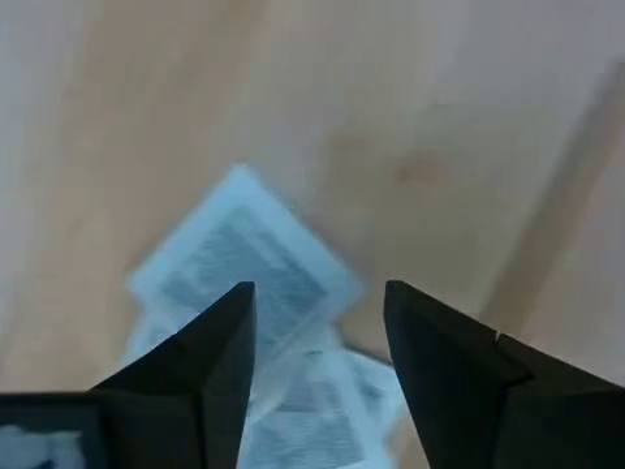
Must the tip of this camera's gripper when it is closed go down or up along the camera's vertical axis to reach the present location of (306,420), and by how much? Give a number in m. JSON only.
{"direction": "down", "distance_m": 0.037}

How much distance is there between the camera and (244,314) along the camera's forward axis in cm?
8.5

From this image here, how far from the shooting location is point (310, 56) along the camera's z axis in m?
0.113

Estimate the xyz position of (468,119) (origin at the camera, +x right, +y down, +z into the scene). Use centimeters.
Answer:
(4.0, -3.0, 11.2)

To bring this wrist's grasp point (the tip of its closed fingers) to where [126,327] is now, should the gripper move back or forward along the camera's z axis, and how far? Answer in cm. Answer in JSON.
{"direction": "forward", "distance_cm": 1.9}

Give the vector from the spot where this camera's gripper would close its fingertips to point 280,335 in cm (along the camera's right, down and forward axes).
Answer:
(-1.4, 1.1, 1.3)

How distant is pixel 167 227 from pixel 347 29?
7.4 centimetres

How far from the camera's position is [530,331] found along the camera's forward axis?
0.118 metres

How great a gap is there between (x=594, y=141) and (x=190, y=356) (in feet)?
0.359

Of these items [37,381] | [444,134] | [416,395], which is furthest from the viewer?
[37,381]

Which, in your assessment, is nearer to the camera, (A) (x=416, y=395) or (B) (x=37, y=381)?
(A) (x=416, y=395)

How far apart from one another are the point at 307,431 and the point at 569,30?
0.129 metres

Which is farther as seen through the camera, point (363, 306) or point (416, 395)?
point (363, 306)

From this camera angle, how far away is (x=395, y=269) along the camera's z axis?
11.9cm

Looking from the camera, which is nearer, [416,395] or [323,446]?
[416,395]

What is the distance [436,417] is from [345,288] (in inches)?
1.84

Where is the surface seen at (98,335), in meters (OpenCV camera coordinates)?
(-0.067, 0.032, 0.129)

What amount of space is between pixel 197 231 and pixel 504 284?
0.086 meters

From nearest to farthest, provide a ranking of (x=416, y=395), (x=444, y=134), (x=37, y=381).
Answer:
(x=416, y=395), (x=444, y=134), (x=37, y=381)

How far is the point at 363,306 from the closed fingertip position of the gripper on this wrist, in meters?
0.015

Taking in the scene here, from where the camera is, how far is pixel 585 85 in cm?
10.9

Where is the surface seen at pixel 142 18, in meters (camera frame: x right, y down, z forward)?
(-0.048, -0.060, 0.116)

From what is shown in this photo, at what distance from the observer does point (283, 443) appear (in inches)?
5.02

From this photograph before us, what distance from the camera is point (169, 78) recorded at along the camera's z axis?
0.384 ft

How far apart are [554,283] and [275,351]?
79mm

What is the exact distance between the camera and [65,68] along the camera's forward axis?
119 mm

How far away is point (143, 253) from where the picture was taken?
0.124m
